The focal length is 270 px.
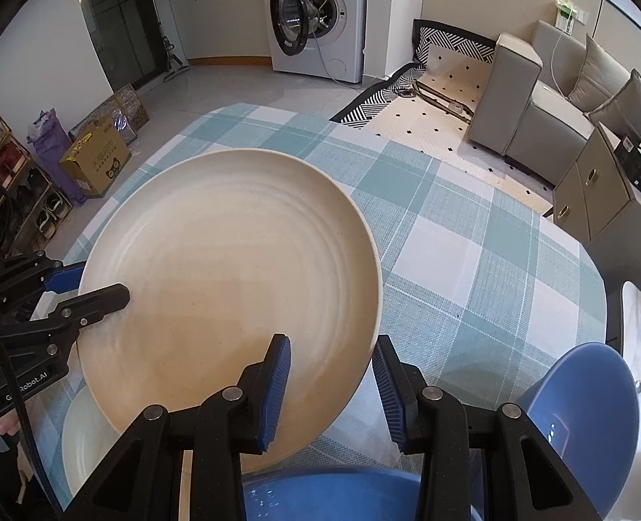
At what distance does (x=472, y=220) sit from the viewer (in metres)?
0.261

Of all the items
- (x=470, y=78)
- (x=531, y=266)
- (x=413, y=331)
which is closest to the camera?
(x=413, y=331)

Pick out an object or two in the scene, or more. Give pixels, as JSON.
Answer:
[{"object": "blue bowl", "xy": [329, 506]}]

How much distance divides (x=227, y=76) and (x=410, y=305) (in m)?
2.079

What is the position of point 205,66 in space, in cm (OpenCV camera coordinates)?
(-102.9, -174.0, 178.9)

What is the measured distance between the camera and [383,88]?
122.6 cm

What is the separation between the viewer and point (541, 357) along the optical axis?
0.598 ft

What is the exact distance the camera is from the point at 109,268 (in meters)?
0.153

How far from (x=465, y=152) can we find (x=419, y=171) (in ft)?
3.075

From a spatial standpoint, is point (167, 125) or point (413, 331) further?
point (167, 125)

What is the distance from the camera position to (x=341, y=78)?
1.291m

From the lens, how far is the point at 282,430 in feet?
0.367

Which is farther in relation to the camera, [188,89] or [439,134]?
[188,89]

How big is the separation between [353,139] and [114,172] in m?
1.353

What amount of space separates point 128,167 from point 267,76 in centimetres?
103.0

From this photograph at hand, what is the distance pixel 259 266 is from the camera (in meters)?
0.161

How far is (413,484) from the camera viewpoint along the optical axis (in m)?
0.088

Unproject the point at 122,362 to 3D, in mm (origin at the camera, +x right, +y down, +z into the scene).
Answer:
(-128, 63, 130)
